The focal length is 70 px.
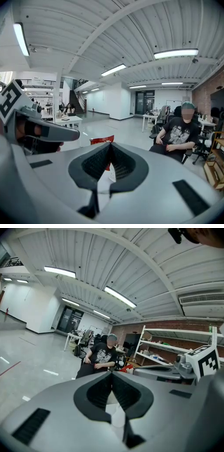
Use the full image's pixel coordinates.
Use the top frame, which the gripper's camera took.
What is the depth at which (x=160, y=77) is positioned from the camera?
9.967 feet

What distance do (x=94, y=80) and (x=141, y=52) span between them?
122.38 inches

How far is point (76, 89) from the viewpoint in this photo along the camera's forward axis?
215.26 inches

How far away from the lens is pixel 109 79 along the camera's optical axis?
160.37 inches

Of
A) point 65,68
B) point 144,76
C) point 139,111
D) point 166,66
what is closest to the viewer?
point 166,66

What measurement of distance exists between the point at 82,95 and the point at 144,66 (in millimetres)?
5147

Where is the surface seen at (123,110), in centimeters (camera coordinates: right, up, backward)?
(82.6, 11.3, -481.5)

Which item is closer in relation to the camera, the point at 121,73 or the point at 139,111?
the point at 121,73

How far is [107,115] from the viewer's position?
516.8 cm

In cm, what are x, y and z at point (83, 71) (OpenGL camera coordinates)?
(-151.3, 216.2, -301.6)

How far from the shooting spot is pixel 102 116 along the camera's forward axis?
4767 mm

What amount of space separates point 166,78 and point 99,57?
3.860m

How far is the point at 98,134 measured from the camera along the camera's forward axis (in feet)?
7.821

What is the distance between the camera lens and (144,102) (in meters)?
4.805

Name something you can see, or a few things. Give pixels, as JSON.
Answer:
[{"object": "red tea bag", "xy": [103, 140]}]

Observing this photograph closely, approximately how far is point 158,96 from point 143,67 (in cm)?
298.6

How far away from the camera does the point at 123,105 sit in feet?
15.866
